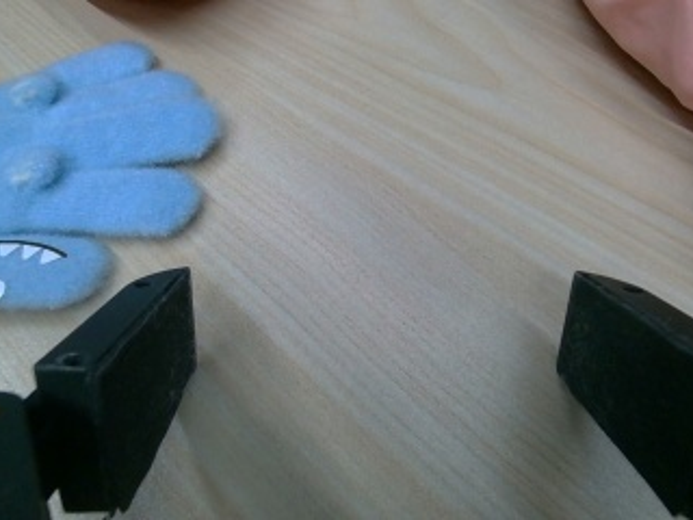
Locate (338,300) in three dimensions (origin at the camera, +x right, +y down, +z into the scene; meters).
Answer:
(-0.002, 0.009, 0.111)

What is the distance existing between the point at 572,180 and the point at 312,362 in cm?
8.6

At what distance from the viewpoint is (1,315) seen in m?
0.11

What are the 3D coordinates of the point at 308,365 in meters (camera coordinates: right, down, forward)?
(-0.008, 0.023, 0.104)

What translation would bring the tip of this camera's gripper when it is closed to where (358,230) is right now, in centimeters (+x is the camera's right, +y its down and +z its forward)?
(-0.2, -1.4, 0.8)

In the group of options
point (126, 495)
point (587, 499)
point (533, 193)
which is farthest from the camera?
point (533, 193)

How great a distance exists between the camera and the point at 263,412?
0.322ft

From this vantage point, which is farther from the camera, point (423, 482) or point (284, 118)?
point (284, 118)

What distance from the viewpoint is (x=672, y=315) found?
7.1 centimetres

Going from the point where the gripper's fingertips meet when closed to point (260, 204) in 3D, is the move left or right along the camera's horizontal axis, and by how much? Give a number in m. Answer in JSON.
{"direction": "left", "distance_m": 0.028}

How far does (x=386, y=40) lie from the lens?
0.515 ft

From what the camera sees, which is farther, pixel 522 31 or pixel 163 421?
pixel 522 31

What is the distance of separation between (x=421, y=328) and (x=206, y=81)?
101 millimetres

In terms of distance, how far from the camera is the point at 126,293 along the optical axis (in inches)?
3.00

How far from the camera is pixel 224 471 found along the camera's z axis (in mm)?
92

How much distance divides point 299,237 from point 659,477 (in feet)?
0.28

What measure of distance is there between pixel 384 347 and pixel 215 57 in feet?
0.36

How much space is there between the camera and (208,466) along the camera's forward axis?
93mm

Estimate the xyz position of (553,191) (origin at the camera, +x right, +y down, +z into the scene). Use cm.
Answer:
(5.6, -1.8, 12.9)

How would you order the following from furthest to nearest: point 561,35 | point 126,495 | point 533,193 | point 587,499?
1. point 561,35
2. point 533,193
3. point 587,499
4. point 126,495

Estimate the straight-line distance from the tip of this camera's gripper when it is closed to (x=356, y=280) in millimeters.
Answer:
3

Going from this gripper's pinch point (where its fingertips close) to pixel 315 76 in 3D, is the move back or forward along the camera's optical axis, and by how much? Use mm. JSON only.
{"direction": "forward", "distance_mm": 35}

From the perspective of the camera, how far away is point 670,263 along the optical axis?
0.389 feet

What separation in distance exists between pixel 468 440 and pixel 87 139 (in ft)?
0.39

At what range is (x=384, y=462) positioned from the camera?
94 millimetres

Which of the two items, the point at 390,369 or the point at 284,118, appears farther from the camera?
the point at 284,118

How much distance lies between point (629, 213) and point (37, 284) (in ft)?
0.48
